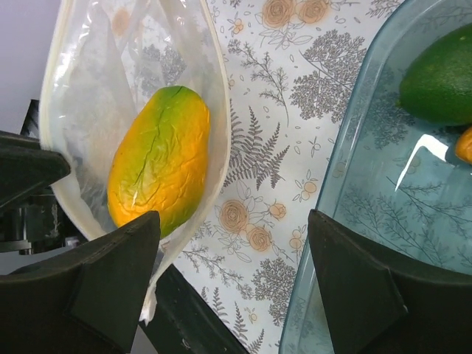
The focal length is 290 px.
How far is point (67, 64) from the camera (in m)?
0.126
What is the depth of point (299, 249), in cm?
30.2
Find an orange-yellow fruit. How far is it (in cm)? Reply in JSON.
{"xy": [158, 172], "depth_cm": 17.0}
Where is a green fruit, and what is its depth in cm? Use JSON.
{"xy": [436, 84], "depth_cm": 19.2}
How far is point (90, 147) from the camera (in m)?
0.155
